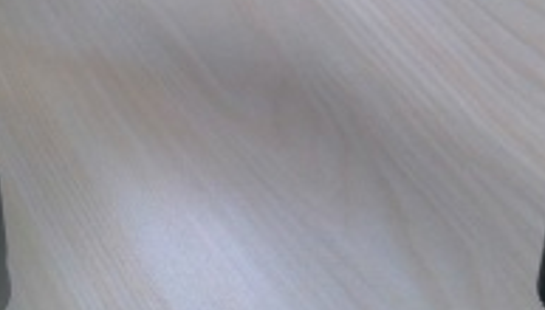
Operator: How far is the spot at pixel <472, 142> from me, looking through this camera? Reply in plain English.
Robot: The spot at pixel <472, 142> lies at roughly 24.9 cm from the camera.
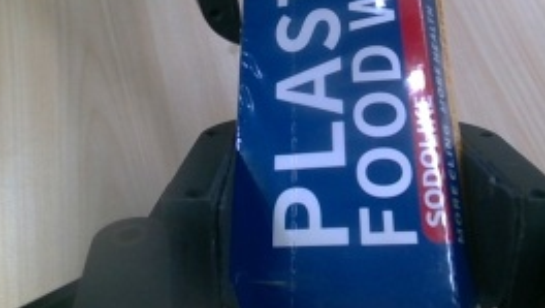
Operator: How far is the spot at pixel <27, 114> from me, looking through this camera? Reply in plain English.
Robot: The spot at pixel <27, 114> lies at roughly 24.6 cm from the camera.
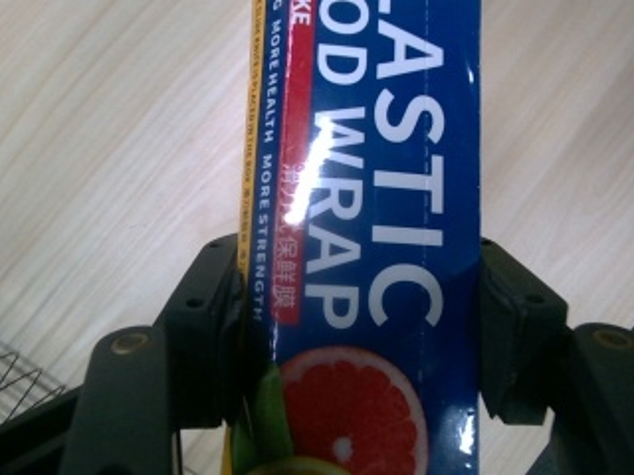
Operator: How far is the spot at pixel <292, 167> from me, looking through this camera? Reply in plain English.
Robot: The spot at pixel <292, 167> lies at roughly 8.4 cm from the camera.
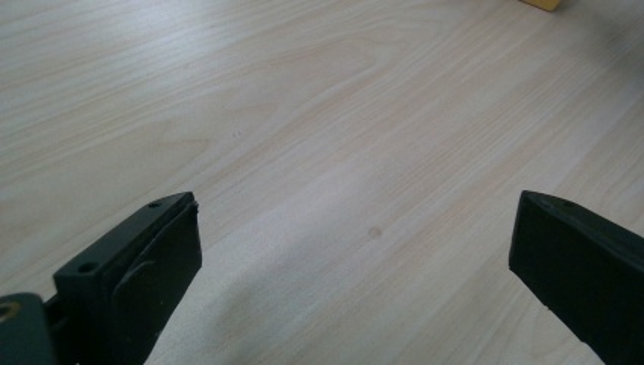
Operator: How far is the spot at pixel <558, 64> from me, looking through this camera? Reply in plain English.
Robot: The spot at pixel <558, 64> lies at roughly 23.0 cm from the camera.
